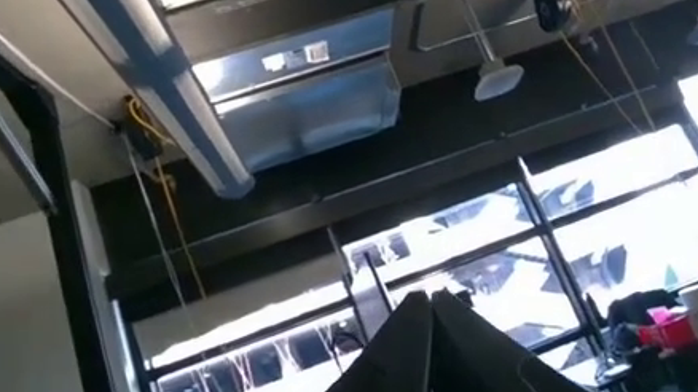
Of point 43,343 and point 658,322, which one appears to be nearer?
point 658,322

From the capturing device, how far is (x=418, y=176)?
3.90m

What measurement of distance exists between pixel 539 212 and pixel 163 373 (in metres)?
3.02

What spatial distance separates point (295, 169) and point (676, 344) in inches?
104.83

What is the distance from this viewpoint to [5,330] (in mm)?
3235

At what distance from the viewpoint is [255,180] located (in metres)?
3.86

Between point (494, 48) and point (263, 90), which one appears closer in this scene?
point (263, 90)

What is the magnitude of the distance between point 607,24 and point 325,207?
2.88 m

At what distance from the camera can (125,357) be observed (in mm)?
3609

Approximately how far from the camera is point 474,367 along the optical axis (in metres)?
0.07

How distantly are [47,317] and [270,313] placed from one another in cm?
137.7

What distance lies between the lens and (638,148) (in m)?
4.11

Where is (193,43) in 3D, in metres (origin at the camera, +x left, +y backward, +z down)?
(0.666, -2.321, -0.655)

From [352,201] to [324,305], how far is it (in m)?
0.78

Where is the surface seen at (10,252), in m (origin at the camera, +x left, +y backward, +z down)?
(2.154, -3.416, 0.366)

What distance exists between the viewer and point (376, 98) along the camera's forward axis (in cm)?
349.2

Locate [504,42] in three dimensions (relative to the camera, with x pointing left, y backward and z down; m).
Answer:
(-1.209, -3.988, -1.187)

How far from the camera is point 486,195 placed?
404.0 cm

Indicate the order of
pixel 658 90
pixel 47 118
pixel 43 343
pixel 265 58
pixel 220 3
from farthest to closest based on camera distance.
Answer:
pixel 658 90 → pixel 43 343 → pixel 265 58 → pixel 220 3 → pixel 47 118

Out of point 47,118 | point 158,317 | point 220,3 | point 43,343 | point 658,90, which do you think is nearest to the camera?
point 47,118

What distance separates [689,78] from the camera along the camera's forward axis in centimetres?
421.1

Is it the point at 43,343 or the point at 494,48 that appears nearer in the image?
the point at 43,343

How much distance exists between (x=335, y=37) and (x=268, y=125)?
2.748 ft
